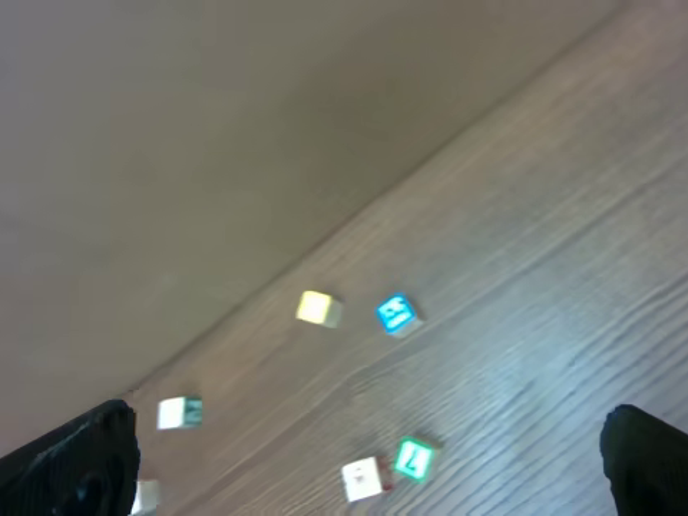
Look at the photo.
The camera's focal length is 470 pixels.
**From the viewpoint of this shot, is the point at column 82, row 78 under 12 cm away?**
no

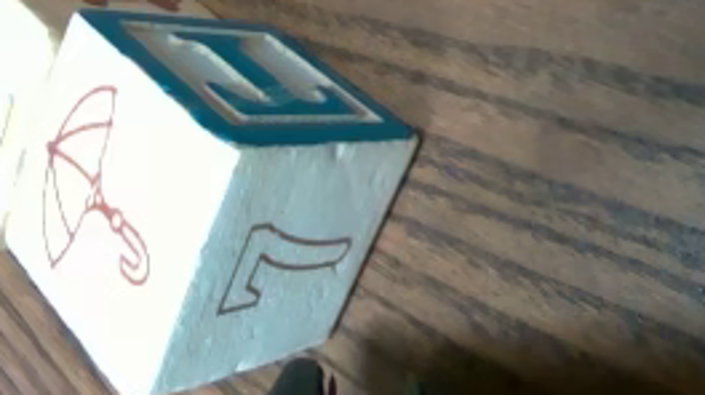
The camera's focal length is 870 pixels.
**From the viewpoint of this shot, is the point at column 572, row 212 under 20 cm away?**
yes

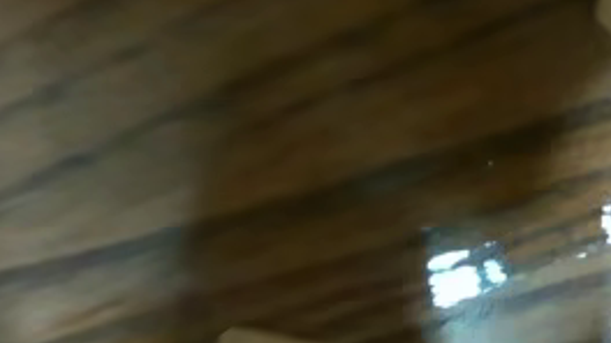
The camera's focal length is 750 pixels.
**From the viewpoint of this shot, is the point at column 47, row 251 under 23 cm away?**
yes

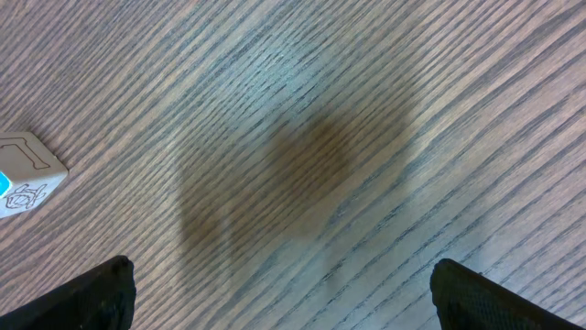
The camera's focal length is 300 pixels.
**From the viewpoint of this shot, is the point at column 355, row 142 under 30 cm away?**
yes

